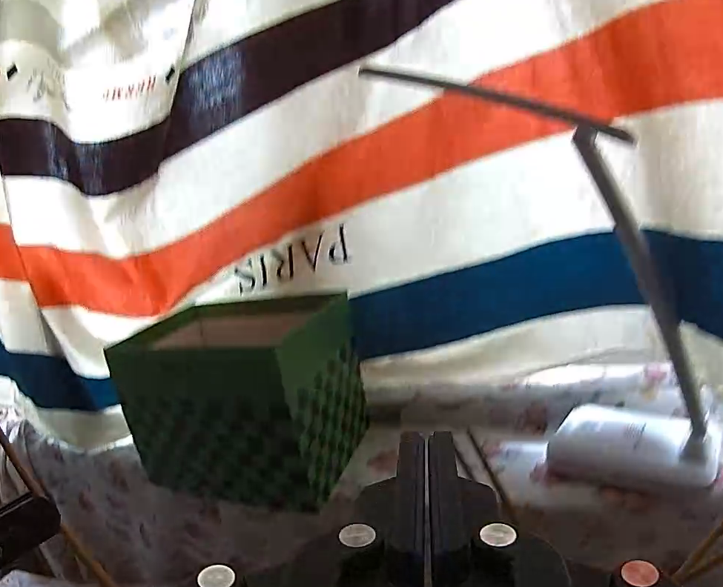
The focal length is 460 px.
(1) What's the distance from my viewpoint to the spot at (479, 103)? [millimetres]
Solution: 319 millimetres.
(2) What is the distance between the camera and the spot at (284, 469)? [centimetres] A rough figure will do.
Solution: 30 centimetres.
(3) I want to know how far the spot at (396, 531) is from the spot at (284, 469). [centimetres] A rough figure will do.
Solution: 24 centimetres.
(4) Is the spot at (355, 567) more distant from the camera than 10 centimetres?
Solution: No.
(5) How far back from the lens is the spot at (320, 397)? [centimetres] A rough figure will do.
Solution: 32 centimetres.
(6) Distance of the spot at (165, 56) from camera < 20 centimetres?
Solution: No.
